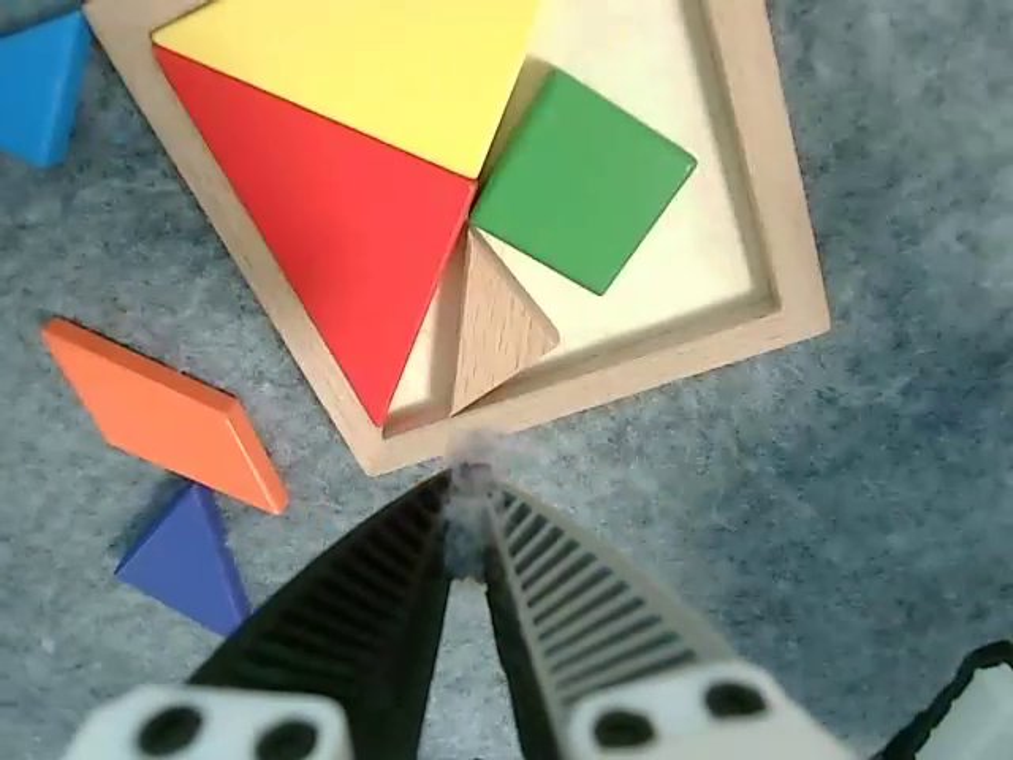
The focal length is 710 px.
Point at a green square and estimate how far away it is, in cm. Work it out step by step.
Position in the image: (586, 178)
Endpoints: (540, 260), (626, 114)
Size in the image = √((626 - 540)² + (260 - 114)²) = 169 px
Actual size ≈ 3.5 cm
Depth = focal length × actual size / size in the image = 710 × 3.5 / 169 = 14.7 cm
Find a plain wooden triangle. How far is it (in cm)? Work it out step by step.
Position in the image: (508, 333)
Endpoints: (461, 321), (555, 330)
Size in the image = √((555 - 461)² + (330 - 321)²) = 94 px
Actual size ≈ 2.3 cm
Depth = focal length × actual size / size in the image = 710 × 2.3 / 94 = 17.4 cm
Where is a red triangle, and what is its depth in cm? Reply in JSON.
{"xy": [360, 220], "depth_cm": 15.7}
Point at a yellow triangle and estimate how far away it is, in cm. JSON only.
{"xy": [417, 75], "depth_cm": 14.2}
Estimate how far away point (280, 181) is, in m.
0.154
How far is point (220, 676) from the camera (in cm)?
8.1
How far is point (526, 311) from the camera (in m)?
0.167
